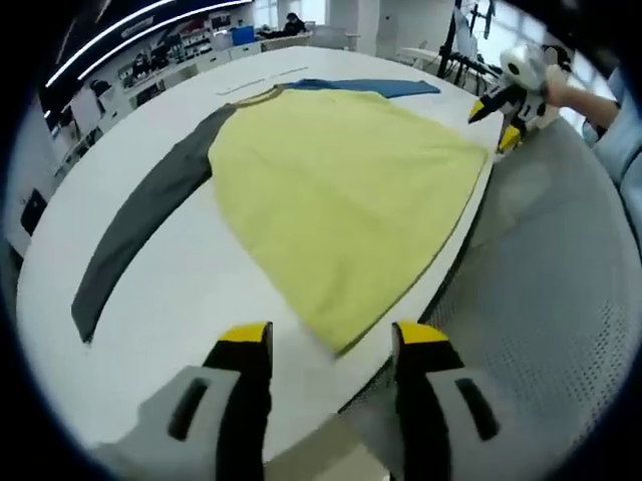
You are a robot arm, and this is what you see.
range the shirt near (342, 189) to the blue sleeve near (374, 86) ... 36.0 centimetres
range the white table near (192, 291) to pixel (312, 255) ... 11.2 centimetres
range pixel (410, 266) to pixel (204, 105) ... 53.6 centimetres
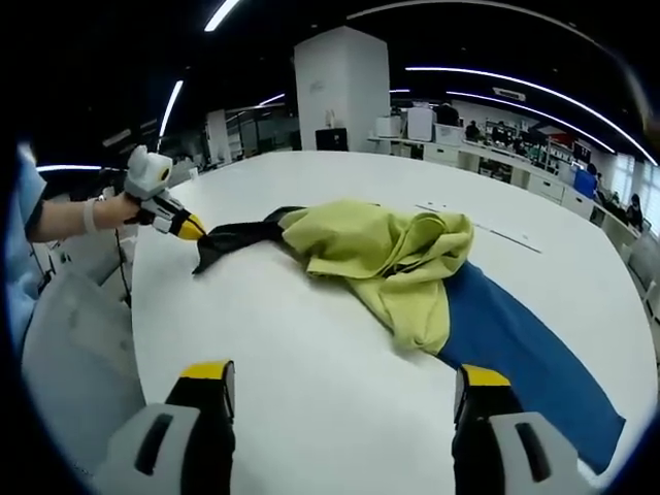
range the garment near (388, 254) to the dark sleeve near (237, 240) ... 25.1 centimetres
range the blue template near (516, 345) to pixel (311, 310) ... 22.3 centimetres
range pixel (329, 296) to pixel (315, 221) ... 9.2 centimetres
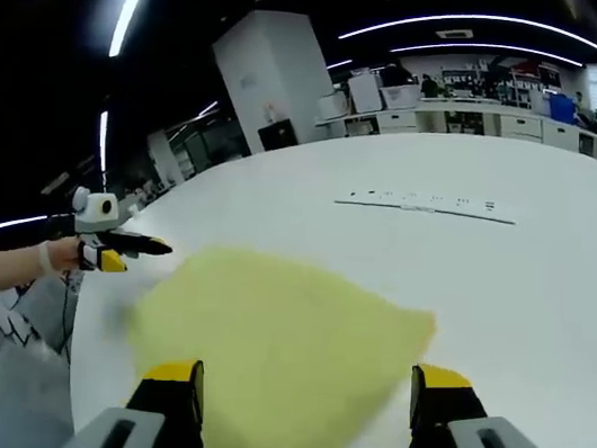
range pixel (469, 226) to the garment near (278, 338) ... 25.0 centimetres
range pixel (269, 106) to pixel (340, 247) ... 273.5 centimetres
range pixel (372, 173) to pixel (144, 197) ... 579.2 centimetres
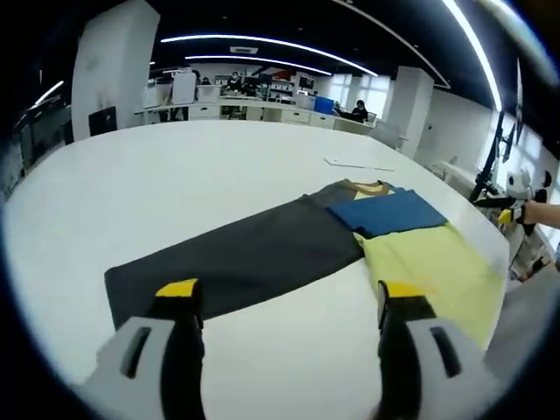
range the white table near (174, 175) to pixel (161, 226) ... 16.0 centimetres
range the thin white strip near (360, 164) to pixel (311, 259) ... 44.2 centimetres
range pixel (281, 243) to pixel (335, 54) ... 568.1 centimetres
